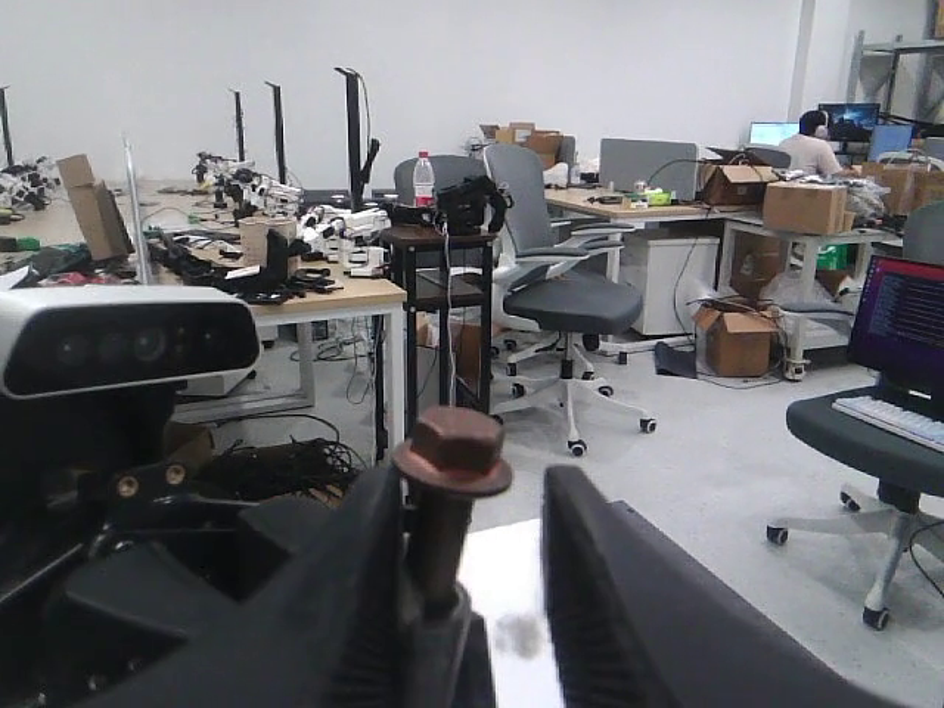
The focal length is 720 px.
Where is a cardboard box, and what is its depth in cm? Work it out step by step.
Position in the image: (732, 185)
Endpoints: (739, 165), (739, 204)
Size in pixels = 204 - 165 = 39 px
True size ≈ 18.9 cm
Distance from the camera = focal length * true size / size in pixels = 720 * 18.9 / 39 = 348.9 cm
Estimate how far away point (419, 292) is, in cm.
213.8
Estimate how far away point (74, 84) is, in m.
3.616
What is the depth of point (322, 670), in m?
0.065
